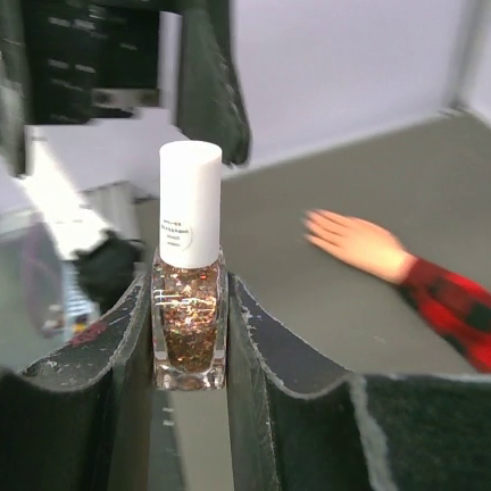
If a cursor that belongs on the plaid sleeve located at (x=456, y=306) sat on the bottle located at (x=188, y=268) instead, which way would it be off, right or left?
left
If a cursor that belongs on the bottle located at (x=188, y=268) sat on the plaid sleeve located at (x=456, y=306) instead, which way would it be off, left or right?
right
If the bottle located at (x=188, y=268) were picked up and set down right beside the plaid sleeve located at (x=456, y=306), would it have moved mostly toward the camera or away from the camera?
away from the camera
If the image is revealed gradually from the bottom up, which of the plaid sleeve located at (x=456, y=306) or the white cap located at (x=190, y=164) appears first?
the plaid sleeve
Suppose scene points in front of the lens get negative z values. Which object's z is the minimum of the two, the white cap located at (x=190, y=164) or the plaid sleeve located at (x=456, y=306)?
the plaid sleeve
